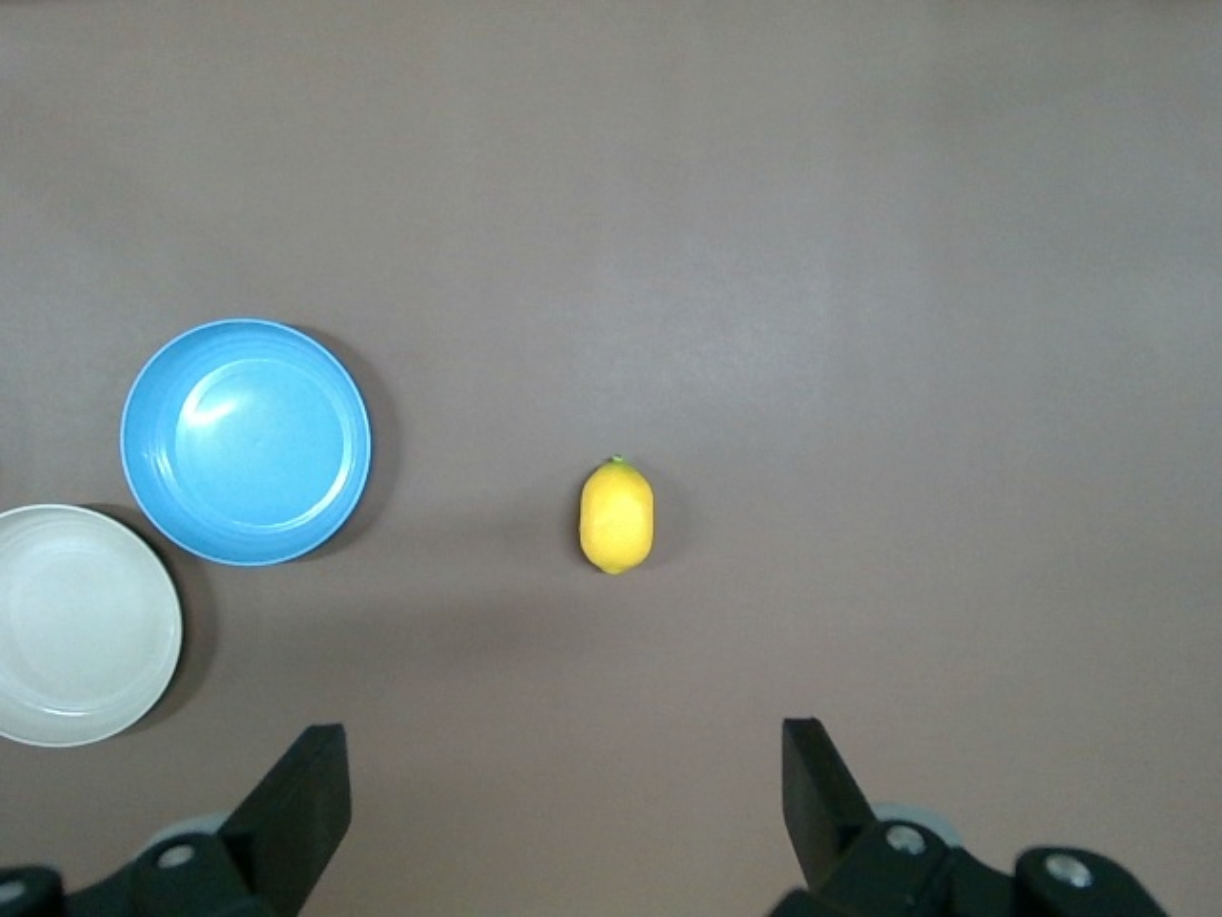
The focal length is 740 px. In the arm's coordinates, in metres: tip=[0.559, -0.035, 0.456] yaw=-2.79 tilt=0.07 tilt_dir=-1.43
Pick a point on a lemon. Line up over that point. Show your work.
Lemon: pixel (617, 495)
Where the gripper would land: (589, 511)
Gap right in the picture ≈ 0.023 m
Gap up in the picture ≈ 0.012 m
Picture right, in the arm's axes = (cos(yaw), sin(yaw)) = (cos(-2.79), sin(-2.79)) = (-0.939, -0.344)
Picture up, in the arm's axes = (-sin(yaw), cos(yaw)) = (0.344, -0.939)
Move = gap right × picture right + gap up × picture up = 0.023 × (-0.939, -0.344) + 0.012 × (0.344, -0.939) = (-0.017, -0.019) m
Target = tip + move = (0.559, -0.035) + (-0.017, -0.019) = (0.542, -0.054) m
Distance to move = √((-0.017)² + (-0.019)²) = 0.025 m
Already lined up (within 0.02 m)? 0.025 ≥ 0.02, so no
